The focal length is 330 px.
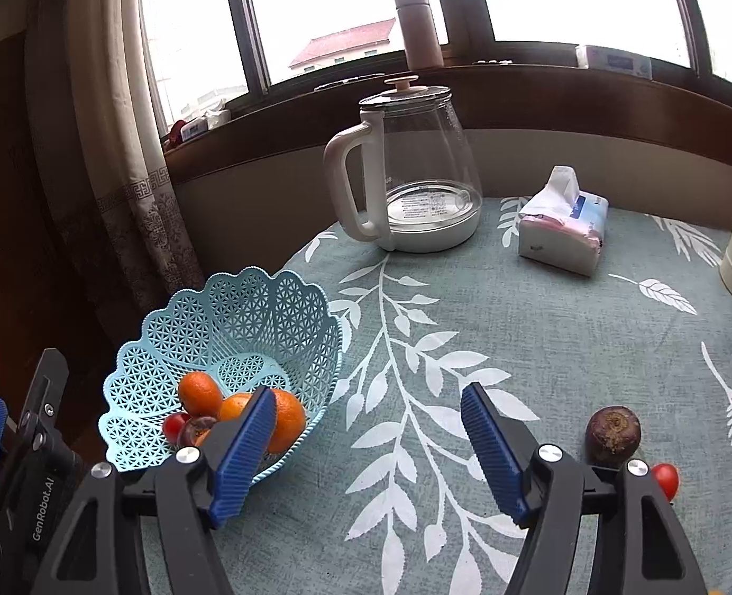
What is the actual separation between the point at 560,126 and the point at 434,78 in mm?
227

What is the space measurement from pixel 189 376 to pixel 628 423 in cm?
31.3

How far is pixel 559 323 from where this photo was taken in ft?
0.796

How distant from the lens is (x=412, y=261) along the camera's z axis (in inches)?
14.97

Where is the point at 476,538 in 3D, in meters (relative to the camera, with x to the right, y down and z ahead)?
(0.062, 0.134, 0.137)

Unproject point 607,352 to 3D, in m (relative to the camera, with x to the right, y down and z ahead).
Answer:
(0.195, 0.043, 0.207)

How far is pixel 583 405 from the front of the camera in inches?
7.20

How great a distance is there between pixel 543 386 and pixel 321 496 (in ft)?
0.565

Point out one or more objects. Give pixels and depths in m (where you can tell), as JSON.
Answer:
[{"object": "cherry tomato", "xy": [666, 479]}, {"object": "light blue lattice basket", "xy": [245, 315], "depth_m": 0.297}, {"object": "tissue pack", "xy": [563, 225], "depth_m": 0.285}, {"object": "glass kettle", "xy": [409, 167]}, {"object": "loose dark purple fruit", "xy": [613, 434], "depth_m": 0.141}]

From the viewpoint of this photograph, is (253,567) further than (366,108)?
No

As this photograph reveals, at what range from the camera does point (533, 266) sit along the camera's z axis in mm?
318

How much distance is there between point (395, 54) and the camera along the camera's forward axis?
0.553 m

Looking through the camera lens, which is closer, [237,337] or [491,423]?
[491,423]

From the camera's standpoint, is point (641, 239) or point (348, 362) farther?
point (641, 239)

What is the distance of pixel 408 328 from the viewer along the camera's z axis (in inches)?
11.16

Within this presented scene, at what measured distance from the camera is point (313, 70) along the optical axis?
2.134 ft

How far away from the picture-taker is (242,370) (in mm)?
270

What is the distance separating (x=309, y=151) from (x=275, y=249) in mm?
289
